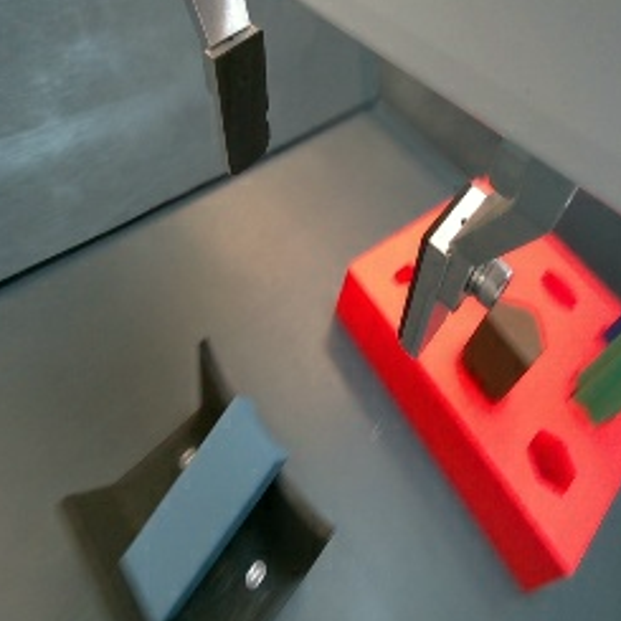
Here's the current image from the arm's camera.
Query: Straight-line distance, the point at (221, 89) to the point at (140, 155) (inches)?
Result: 11.1
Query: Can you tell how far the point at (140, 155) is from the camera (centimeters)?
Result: 38.4
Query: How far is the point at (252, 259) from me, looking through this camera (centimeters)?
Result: 39.6
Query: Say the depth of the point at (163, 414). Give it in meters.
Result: 0.304
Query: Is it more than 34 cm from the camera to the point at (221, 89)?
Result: no
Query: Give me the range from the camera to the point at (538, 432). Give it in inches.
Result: 12.2
